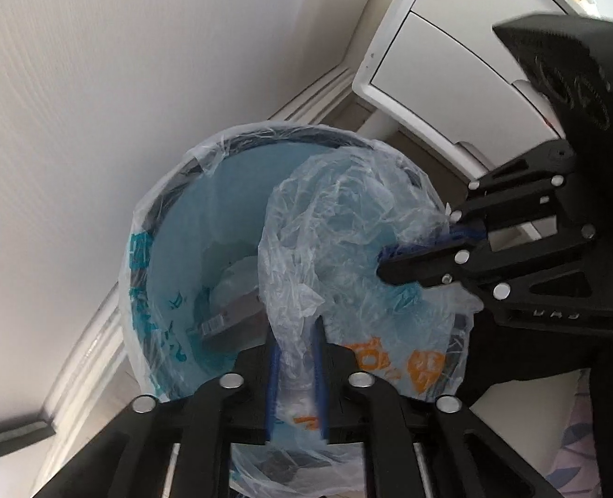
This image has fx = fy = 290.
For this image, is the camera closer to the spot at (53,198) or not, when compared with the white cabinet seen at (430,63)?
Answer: Yes
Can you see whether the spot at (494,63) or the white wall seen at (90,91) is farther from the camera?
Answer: The spot at (494,63)
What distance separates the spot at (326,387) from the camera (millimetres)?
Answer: About 75 millimetres
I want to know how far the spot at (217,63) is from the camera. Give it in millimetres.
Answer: About 234 millimetres
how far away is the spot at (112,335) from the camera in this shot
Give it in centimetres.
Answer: About 28.0 centimetres
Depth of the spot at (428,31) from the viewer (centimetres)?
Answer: About 20.4 centimetres
